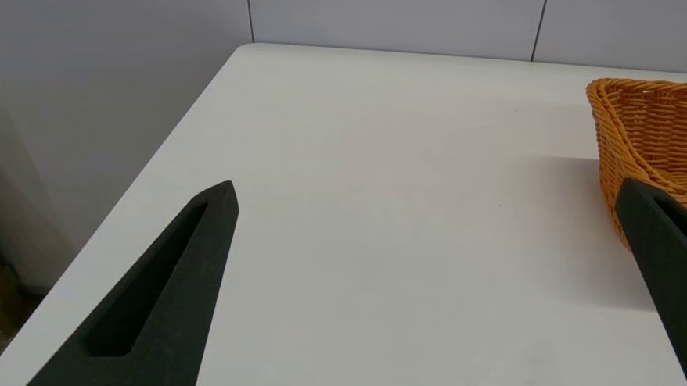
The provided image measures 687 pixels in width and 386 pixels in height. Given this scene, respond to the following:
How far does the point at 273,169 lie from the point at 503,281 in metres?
0.234

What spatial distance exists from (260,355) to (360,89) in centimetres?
38.3

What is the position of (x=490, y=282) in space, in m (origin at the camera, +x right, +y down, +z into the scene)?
(0.111, 0.067, 0.368)

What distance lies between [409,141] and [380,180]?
0.079 m

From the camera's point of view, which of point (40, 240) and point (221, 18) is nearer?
point (221, 18)

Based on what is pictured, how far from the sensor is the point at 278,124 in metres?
0.549

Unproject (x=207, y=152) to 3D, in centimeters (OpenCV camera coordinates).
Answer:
(-12.9, -3.8, 50.5)

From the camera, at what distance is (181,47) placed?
76.2cm

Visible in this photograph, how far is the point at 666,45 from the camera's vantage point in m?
0.664

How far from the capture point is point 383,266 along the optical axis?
382 mm

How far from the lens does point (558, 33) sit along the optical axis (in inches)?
26.52

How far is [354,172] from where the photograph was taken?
1.577 ft

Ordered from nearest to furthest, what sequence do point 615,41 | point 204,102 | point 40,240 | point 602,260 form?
point 602,260, point 204,102, point 615,41, point 40,240

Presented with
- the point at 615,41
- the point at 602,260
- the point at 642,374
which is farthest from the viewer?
the point at 615,41

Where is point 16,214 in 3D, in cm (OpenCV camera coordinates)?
(-66.7, 4.6, 110.6)

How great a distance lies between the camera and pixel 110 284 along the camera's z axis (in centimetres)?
36.5

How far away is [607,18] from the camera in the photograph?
0.653 m

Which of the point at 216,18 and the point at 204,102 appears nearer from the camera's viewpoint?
the point at 204,102

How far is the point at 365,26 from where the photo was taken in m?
0.705

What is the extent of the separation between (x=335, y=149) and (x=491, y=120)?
0.616 feet

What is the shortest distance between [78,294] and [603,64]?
0.691 meters

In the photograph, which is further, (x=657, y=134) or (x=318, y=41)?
(x=318, y=41)

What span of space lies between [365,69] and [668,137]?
37.0 centimetres
